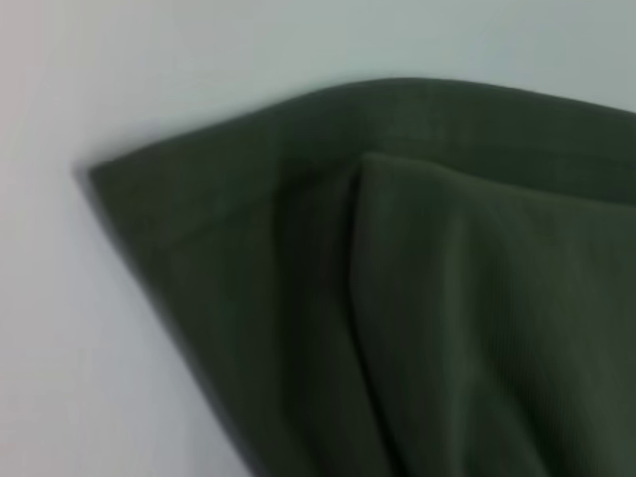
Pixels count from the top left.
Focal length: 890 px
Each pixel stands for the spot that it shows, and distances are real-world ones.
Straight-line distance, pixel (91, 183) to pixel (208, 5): 5.6cm.
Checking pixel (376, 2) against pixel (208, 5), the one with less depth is pixel (208, 5).
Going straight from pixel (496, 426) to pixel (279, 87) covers 10.2cm.
